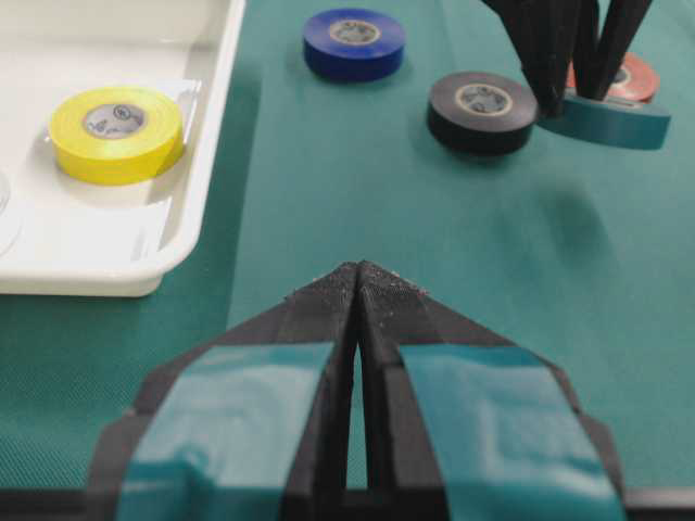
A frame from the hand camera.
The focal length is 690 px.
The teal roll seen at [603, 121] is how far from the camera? Around 33.5 cm.
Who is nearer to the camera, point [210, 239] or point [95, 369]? Point [95, 369].
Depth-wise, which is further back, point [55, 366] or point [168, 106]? Point [168, 106].
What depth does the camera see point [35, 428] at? Around 28.9 cm.
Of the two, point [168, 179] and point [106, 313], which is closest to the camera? Point [106, 313].
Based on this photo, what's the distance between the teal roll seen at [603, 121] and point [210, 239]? Around 21.0 cm.
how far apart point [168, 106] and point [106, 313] Around 15.3 cm.
